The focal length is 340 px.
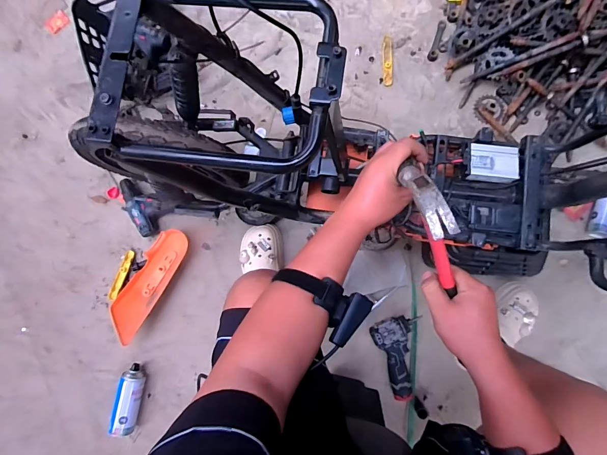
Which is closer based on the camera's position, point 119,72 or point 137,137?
point 119,72

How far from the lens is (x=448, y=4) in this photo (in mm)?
1025

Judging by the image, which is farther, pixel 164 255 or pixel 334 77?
pixel 164 255

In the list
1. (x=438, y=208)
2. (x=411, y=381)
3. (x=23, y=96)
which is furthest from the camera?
(x=23, y=96)

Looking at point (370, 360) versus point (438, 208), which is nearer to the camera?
point (438, 208)

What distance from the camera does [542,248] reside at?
0.664m

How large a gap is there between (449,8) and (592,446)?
1108mm

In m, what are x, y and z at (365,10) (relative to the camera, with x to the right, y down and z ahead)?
(0.193, -0.673, 1.054)

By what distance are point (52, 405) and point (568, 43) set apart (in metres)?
1.749

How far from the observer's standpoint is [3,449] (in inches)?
39.50

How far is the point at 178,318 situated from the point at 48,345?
0.380 meters

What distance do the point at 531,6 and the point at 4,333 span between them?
1738 millimetres

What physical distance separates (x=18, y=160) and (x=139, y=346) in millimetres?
663

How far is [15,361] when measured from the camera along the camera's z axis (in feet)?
3.227

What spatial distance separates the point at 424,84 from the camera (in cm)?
101.4

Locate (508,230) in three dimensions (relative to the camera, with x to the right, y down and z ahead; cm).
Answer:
(40.5, 0.7, 67.1)

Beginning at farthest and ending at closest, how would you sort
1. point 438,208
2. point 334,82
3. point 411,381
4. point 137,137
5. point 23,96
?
point 23,96, point 411,381, point 137,137, point 334,82, point 438,208

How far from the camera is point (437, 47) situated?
1.011 m

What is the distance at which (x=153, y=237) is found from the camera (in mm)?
1016

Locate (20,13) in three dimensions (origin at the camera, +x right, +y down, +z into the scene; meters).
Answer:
(-0.920, -0.695, 1.107)

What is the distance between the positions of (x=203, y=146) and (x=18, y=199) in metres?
0.736

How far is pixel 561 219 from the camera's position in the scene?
946 mm

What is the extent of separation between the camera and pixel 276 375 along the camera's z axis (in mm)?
357
